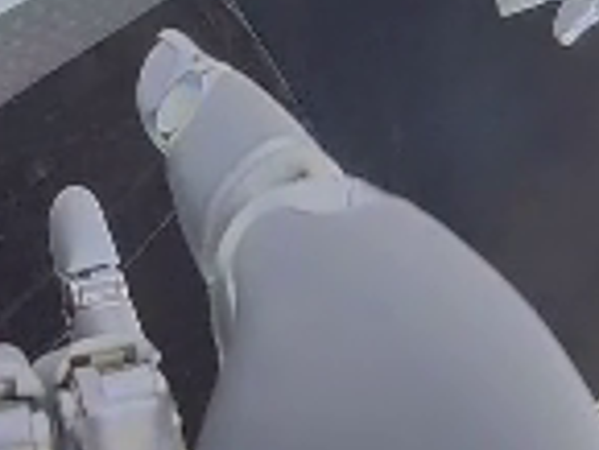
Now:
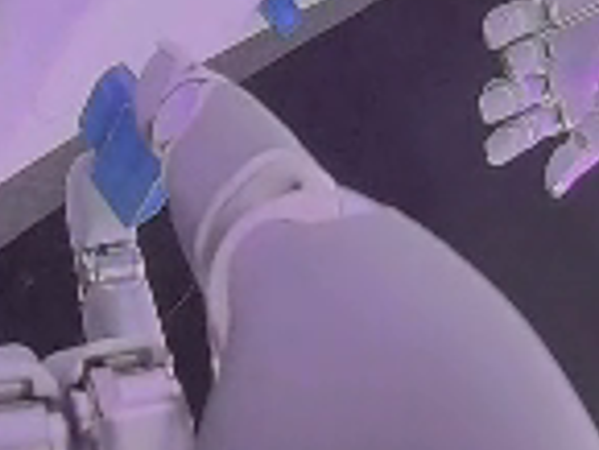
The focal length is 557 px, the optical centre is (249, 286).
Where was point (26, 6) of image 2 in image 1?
out of view
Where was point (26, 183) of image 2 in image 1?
[59, 4]
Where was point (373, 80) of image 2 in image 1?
out of view
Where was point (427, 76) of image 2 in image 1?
out of view
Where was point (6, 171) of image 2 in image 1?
out of view
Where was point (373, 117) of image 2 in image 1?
[382, 3]
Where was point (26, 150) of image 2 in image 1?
out of view
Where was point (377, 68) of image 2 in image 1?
out of view
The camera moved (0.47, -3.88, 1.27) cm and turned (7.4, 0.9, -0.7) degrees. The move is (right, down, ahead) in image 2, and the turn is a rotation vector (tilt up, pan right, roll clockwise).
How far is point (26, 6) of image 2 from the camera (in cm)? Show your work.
In image 1: out of view, so can't triangulate
Estimated depth ≈ 13.2 cm
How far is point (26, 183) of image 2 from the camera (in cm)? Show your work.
In image 1: (59, 4)
Lens distortion: too large to triangulate
Estimated depth ≈ 25.2 cm
